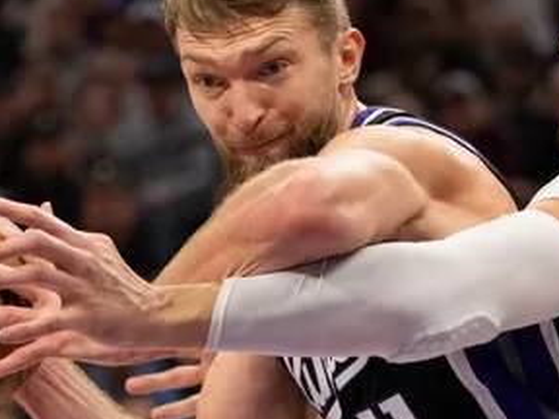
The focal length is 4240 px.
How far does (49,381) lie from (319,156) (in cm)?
106

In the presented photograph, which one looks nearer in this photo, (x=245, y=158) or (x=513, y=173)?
(x=245, y=158)

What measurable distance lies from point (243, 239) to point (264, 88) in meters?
1.13

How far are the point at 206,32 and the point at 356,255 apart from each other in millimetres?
1339

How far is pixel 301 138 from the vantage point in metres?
7.93

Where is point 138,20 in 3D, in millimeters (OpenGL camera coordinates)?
(-873, 1174, -26357)

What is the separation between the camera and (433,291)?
21.7 ft

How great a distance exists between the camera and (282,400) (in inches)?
339

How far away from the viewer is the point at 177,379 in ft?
28.5

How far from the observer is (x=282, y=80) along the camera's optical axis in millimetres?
7927

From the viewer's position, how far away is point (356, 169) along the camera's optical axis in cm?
684

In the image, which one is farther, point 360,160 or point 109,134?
point 109,134

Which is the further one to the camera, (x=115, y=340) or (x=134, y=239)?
(x=134, y=239)

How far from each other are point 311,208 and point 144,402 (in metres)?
12.9

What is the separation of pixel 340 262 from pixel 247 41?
4.02 feet

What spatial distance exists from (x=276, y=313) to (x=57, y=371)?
1.36 metres

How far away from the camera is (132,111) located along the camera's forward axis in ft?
82.4

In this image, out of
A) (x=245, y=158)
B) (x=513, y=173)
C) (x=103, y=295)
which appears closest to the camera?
(x=103, y=295)

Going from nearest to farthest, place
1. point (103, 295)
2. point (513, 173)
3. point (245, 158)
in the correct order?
point (103, 295)
point (245, 158)
point (513, 173)

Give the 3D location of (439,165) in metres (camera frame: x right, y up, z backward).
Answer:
(0.28, 0.08, -7.40)

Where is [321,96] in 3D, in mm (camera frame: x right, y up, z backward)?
(79, 215, -8027)

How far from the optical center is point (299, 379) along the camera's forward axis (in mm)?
8226

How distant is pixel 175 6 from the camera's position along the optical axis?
26.7 ft
